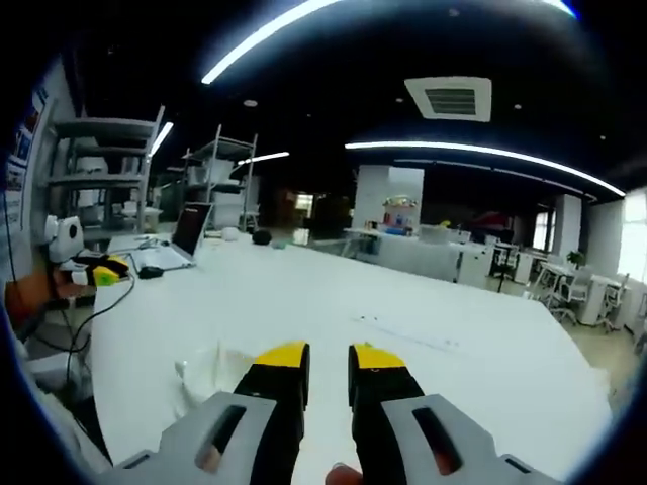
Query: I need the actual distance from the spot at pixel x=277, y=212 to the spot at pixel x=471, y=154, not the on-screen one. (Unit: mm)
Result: 5021
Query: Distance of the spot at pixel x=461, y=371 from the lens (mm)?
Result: 294
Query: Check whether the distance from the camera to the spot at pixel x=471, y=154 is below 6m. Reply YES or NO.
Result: YES
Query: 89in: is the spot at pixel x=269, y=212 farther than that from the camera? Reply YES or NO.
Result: YES
